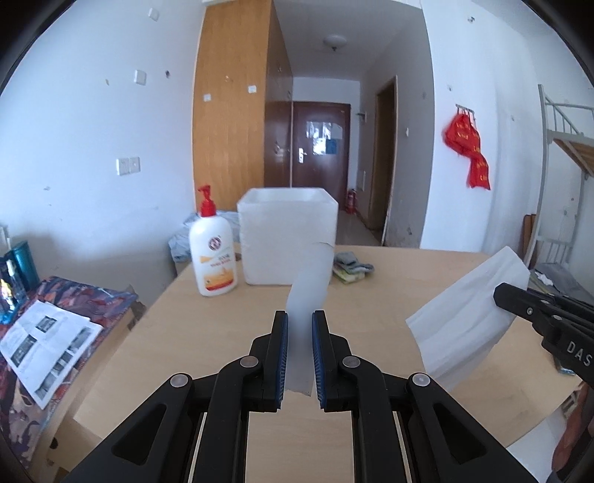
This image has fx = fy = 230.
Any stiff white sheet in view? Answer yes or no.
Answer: yes
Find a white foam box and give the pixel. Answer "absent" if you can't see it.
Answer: (287, 242)
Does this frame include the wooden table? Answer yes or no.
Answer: yes
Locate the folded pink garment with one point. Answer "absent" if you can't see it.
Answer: absent
